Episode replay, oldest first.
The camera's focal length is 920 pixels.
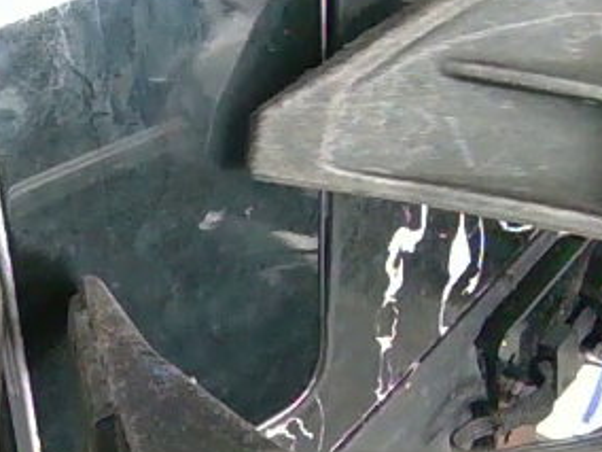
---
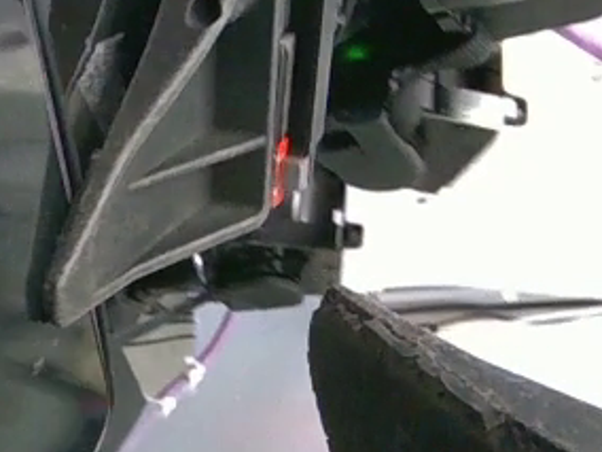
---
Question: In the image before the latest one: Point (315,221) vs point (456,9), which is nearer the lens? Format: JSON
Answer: {"answer": "point (456,9)"}

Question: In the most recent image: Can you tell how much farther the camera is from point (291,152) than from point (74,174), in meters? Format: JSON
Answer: {"answer_m": 0.061}

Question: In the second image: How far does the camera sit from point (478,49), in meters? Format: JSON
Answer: {"answer_m": 0.340}

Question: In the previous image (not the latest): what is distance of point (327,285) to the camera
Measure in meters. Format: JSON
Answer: {"answer_m": 0.219}

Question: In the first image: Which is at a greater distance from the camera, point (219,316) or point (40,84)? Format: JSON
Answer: {"answer": "point (219,316)"}

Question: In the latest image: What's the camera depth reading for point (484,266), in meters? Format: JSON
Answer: {"answer_m": 0.502}

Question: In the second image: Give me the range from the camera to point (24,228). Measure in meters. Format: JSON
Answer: {"answer_m": 0.187}

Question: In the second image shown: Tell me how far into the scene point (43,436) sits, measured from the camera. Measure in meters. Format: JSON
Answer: {"answer_m": 0.215}

